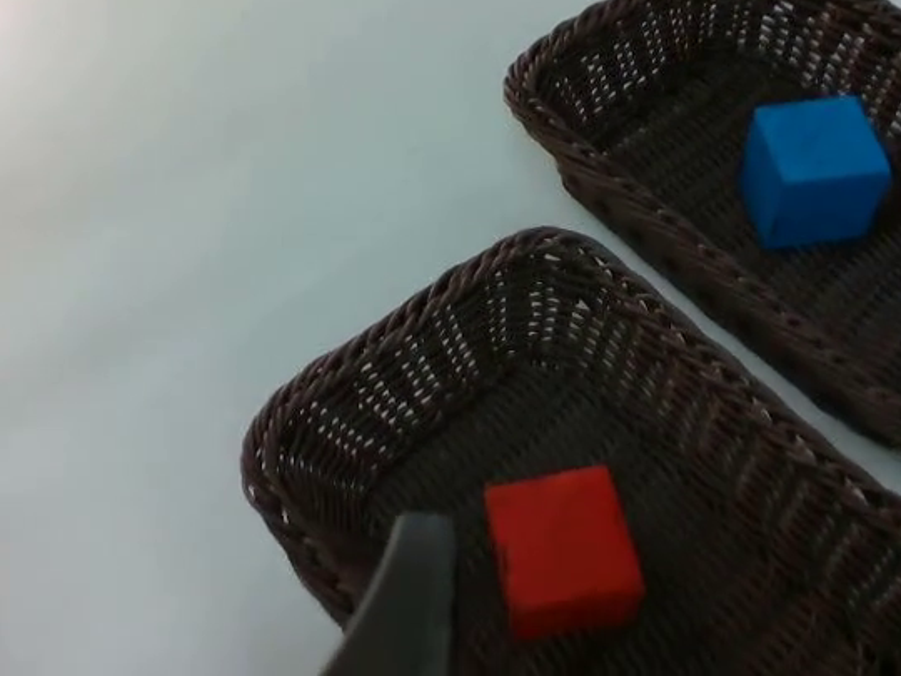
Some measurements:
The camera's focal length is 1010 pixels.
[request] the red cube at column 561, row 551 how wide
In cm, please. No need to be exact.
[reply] About 5 centimetres.
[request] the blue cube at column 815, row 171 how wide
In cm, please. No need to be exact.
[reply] About 7 centimetres.
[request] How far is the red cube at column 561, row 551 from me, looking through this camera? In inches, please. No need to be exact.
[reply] I'd estimate 15 inches.
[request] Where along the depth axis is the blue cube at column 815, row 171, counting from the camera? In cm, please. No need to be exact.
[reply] I'd estimate 47 centimetres.
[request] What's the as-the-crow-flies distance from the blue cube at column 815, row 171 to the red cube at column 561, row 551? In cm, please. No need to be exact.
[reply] It comes to 22 centimetres.
